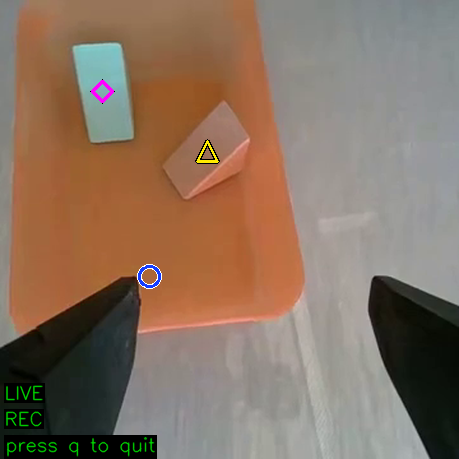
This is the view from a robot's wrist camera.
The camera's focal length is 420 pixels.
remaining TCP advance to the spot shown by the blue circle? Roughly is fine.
12 centimeters along the approach axis.
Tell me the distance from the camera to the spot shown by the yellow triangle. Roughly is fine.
It's roughly 24 centimeters from the lens.
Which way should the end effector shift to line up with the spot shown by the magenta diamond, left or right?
Left!
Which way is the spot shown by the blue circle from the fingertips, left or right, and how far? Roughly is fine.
That's 5 centimeters to the left.
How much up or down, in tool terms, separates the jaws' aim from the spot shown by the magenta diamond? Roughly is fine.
Around 5 centimeters up, I think.
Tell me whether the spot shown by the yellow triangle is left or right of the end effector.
Pretty sure it's left.
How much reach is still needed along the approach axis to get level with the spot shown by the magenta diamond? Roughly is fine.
About 17 centimeters, forward only.
